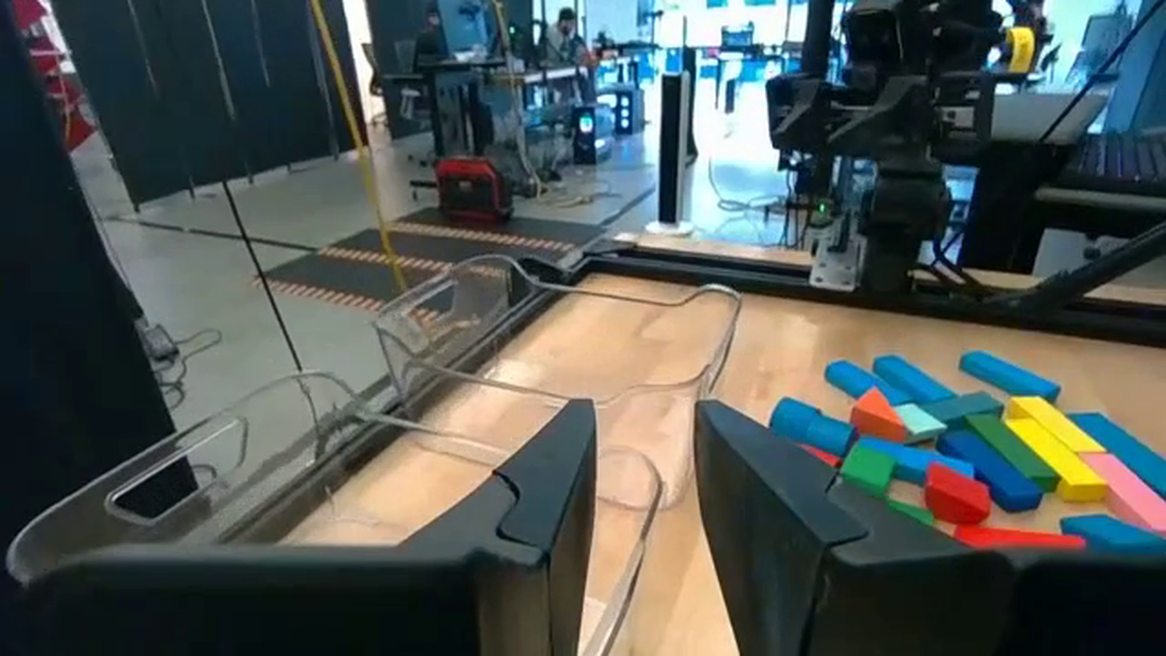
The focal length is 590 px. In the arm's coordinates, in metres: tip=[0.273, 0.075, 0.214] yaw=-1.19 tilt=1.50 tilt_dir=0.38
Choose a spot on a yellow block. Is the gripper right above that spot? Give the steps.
Yellow block: pixel (1083, 485)
Spot straight below the gripper: below the image
Error right in the image ≈ 0.309 m
Error up in the image ≈ 0.218 m
Image right, in the arm's axes = (cos(yaw), sin(yaw)) = (cos(-1.19), sin(-1.19)) = (0.372, -0.928)
Image up, in the arm's axes = (-sin(yaw), cos(yaw)) = (0.928, 0.372)
Move = error right * image right + error up * image up = 0.309 * (0.372, -0.928) + 0.218 * (0.928, 0.372) = (0.317, -0.206) m
New position = tip + move = (0.273, 0.075) + (0.317, -0.206) = (0.590, -0.131) m
Distance to move = sqrt(0.317^2 + (-0.206)^2) = 0.378 m
Lined up (within 0.02 m)? 0.378 >= 0.02, so no
